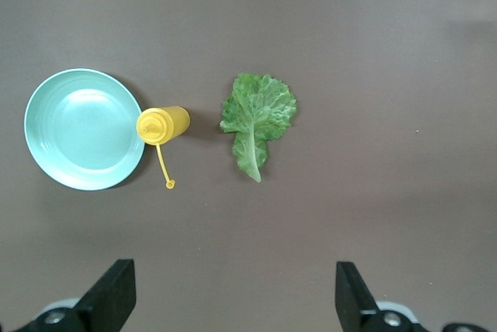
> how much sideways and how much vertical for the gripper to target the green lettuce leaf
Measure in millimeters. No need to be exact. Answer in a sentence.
For a straight-on approach to the green lettuce leaf, shift the end effector 13 millimeters to the right and 73 millimeters up.
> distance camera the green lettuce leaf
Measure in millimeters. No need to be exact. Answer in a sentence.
Measured from the camera, the green lettuce leaf is 552 millimeters away.
